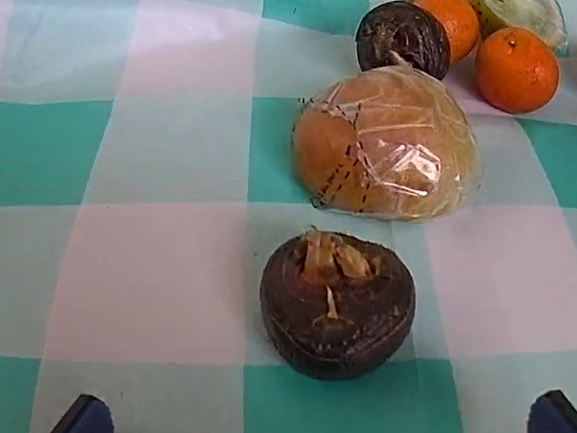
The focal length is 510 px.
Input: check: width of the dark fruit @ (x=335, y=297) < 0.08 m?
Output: Yes.
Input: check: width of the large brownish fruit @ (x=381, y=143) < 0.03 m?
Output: No.
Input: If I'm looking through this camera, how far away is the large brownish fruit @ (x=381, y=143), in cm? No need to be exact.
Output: About 15 cm.
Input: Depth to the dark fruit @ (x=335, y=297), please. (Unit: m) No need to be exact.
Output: About 0.12 m.
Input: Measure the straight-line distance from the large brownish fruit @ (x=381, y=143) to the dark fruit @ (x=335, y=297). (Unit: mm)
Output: About 53 mm.
